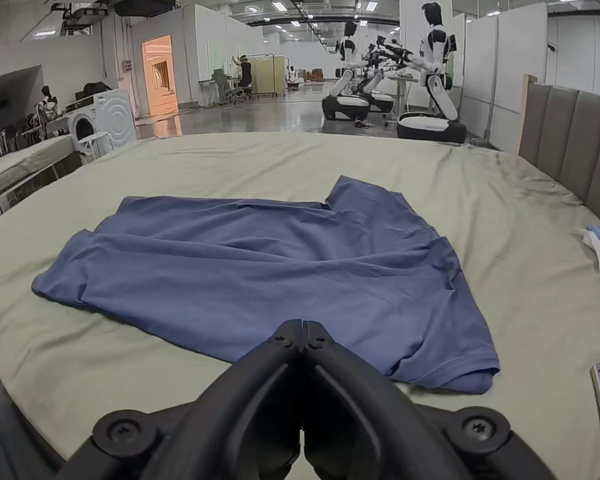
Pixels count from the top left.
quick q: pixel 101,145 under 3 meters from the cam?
yes
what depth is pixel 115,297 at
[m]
approximately 0.28 meters
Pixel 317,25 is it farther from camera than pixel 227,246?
yes
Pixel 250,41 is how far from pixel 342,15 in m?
approximately 3.10 meters
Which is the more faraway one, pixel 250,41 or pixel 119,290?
pixel 250,41
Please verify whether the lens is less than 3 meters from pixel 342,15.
no
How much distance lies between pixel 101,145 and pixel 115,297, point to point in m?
approximately 2.42 meters
